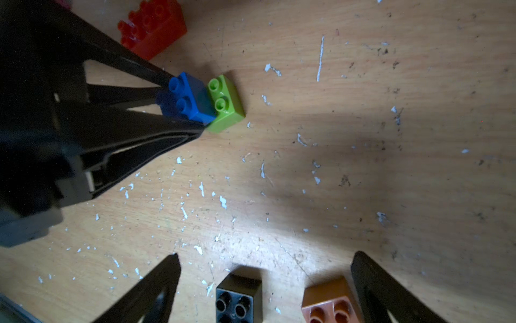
(1) What is the vertical displacement of the orange brick at (328,305) from the gripper axis in the end effector's frame?
Solution: down: 3.8 centimetres
(2) how far do I still have to push forward to be even with the black brick at (238,299)
Solution: about 1.3 centimetres
(3) For the gripper to line up with the black brick at (238,299), what vertical move in the end effector's frame is needed?
Solution: down: 5.7 centimetres
(4) From the camera, how far is the orange brick at (328,305)?
Solution: about 11.2 centimetres
